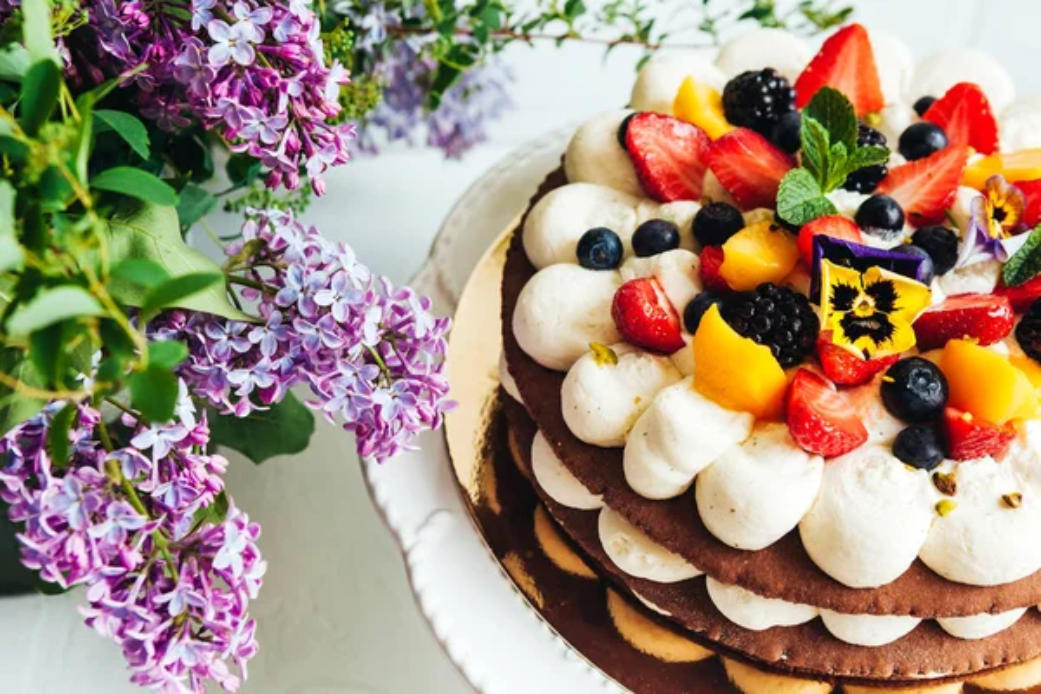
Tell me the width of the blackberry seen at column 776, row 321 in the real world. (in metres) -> About 0.017 m.
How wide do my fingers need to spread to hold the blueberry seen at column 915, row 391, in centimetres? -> Looks like 1.8 cm.
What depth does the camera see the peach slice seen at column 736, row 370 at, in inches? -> Close to 18.3 in.
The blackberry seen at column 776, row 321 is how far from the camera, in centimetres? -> It's about 47.0 cm away.
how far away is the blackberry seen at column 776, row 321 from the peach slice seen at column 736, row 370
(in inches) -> ~0.7 in
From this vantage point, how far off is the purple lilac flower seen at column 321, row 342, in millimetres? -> I'd say 434 mm.
